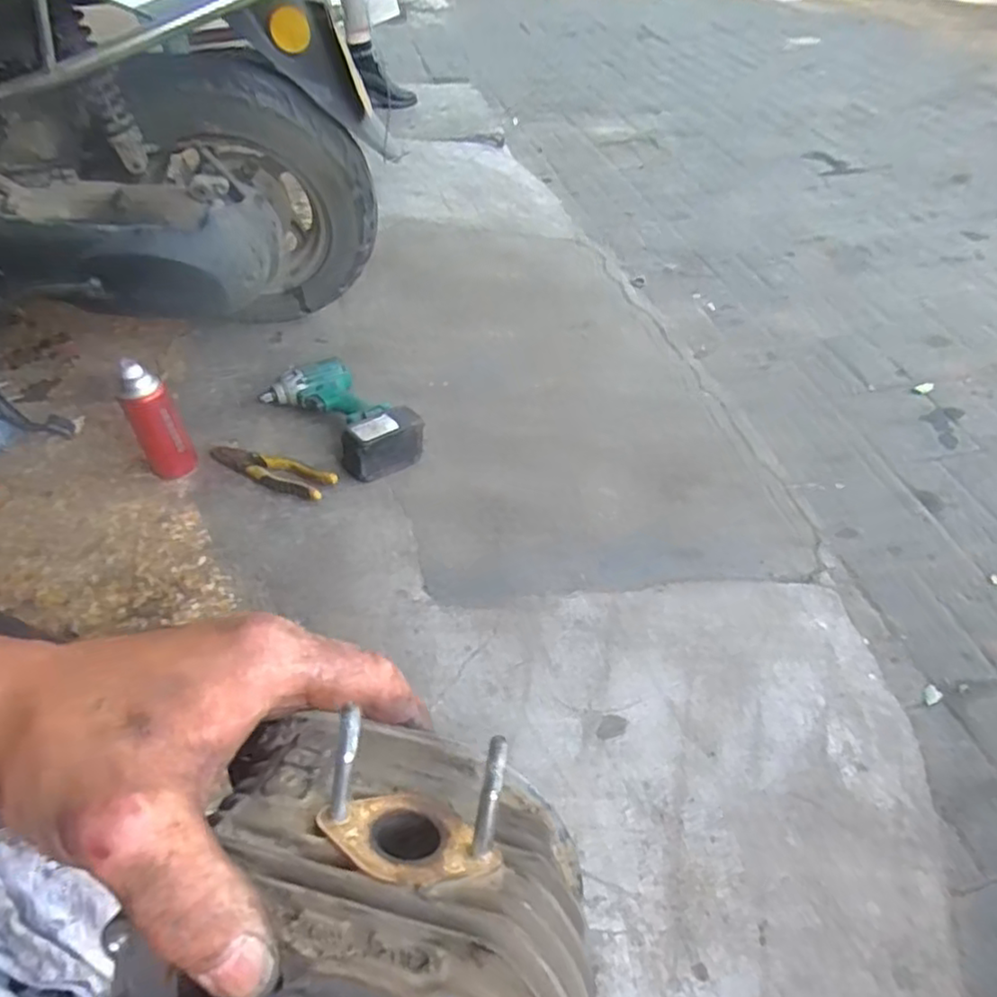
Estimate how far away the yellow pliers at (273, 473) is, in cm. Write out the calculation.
Edge pixels: (209, 449), (334, 485)
Physical size across the line of sight ≈ 18.1 cm
Apparent size = √((334 − 209)² + (485 − 449)²) = 130 px
Focal length ≈ 670 px
Distance = focal length × physical size / apparent size = 670 × 18.1 / 130 = 93.3 cm
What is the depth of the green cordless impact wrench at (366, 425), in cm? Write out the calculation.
Edge pixels: (292, 369), (410, 466)
Physical size across the line of sight ≈ 22.6 cm
Apparent size = √((410 − 292)² + (466 − 369)²) = 153 px
Distance = focal length × physical size / apparent size = 670 × 22.6 / 153 = 99.0 cm
